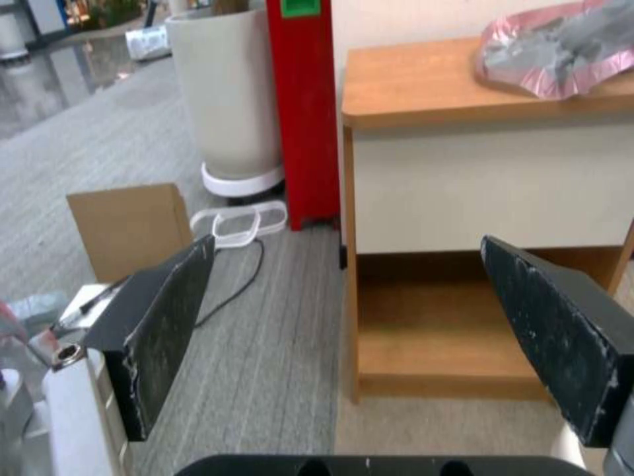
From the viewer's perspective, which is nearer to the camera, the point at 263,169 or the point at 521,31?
the point at 521,31

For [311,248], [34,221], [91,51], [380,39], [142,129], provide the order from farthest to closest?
[91,51] → [142,129] → [34,221] → [311,248] → [380,39]

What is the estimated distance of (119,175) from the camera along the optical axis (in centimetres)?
151.5

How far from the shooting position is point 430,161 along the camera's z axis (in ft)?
1.338

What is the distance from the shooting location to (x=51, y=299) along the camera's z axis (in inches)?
28.42

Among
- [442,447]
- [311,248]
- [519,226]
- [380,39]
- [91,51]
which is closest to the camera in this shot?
[519,226]

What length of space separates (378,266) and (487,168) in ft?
1.344

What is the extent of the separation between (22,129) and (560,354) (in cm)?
307.0

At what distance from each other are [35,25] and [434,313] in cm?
644.9

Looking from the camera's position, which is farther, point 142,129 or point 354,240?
point 142,129

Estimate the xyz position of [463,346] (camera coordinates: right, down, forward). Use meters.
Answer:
(0.281, 0.157, 0.617)

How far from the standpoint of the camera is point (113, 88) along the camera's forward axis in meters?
2.824

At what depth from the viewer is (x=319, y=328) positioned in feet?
2.540

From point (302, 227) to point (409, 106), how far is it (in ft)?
2.321

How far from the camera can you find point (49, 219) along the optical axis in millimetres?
1281

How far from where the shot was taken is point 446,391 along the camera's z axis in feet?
1.985

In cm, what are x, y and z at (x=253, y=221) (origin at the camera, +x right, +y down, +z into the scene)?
(-21.8, -4.1, 110.6)

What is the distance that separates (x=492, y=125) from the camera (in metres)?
0.382

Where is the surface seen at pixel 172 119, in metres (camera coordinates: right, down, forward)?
(-0.909, -0.551, 2.017)

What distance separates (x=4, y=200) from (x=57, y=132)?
32.32 inches

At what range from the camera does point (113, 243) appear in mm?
899

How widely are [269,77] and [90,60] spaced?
13.451 ft

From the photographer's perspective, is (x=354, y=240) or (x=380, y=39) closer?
(x=354, y=240)
